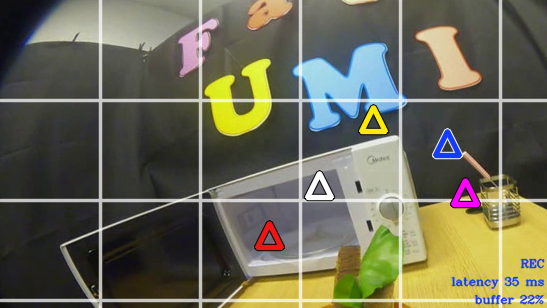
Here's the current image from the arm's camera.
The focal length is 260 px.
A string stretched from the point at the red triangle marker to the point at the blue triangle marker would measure 61.0 centimeters.
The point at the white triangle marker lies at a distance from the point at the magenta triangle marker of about 51.9 centimeters.
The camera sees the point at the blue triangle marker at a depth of 67.0 centimeters.
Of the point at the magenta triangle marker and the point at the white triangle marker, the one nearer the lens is the point at the white triangle marker.
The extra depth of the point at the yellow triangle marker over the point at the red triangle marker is 15.1 centimeters.
